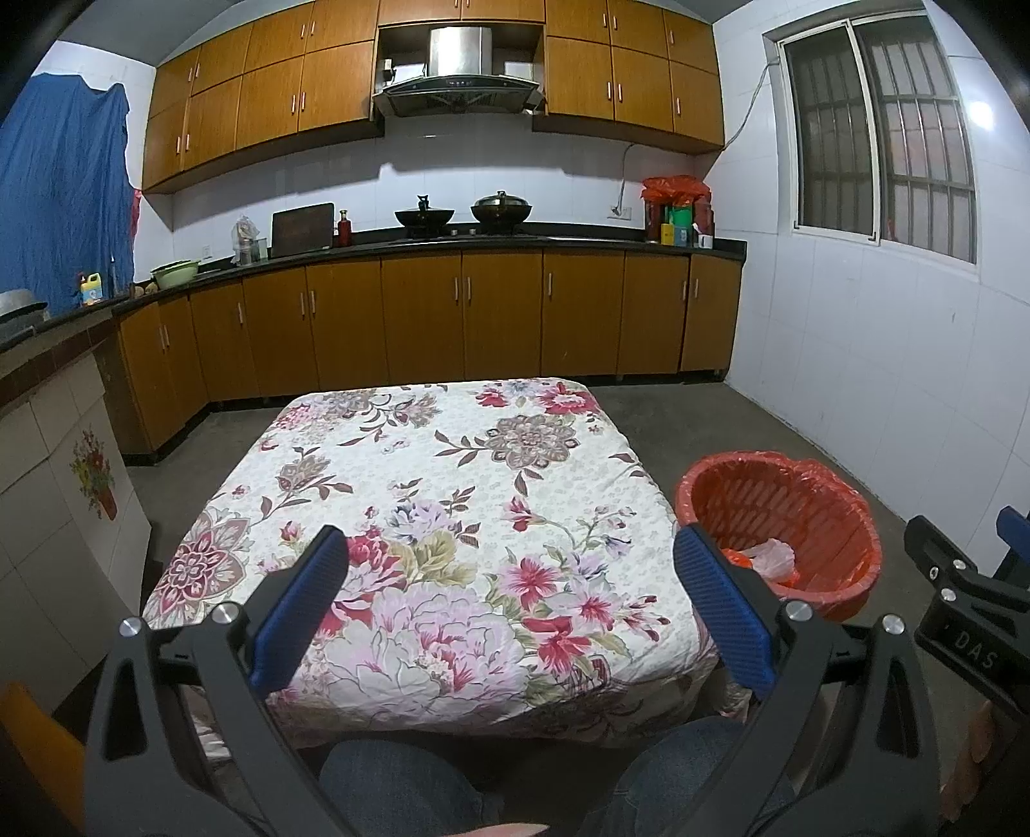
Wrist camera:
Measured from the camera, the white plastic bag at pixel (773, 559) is 39.7 cm away.
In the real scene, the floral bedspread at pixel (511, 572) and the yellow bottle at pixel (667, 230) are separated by 231.3 cm, point to point.
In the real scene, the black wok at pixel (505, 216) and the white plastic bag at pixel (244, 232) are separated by 151.9 cm, point to point.
